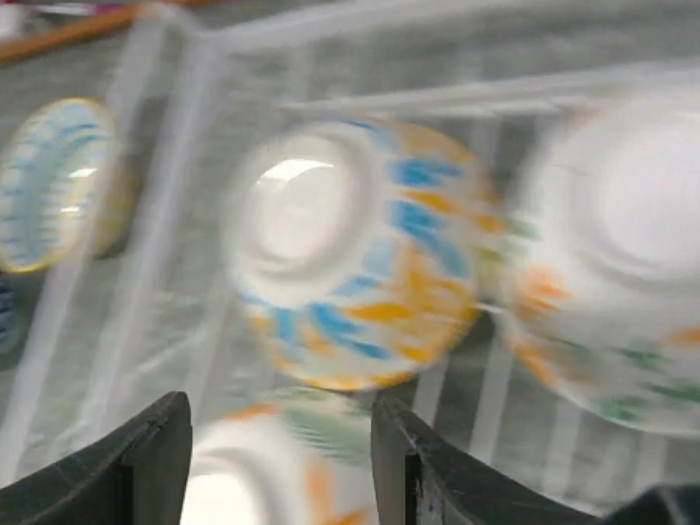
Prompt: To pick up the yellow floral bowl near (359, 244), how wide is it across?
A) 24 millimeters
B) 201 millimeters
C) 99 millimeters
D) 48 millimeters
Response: C) 99 millimeters

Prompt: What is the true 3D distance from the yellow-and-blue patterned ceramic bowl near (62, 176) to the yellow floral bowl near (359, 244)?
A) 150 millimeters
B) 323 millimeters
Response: B) 323 millimeters

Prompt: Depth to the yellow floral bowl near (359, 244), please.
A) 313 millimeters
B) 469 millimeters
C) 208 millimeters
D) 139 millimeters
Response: C) 208 millimeters

